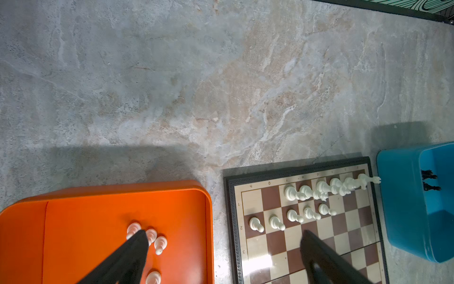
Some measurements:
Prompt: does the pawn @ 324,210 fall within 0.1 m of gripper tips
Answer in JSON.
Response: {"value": false}

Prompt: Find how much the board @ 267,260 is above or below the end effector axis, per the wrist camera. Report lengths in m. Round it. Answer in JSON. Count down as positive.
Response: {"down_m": 0.16}

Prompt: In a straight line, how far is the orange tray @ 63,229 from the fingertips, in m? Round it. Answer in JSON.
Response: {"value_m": 0.21}

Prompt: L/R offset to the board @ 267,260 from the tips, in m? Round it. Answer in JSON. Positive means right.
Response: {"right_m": 0.07}

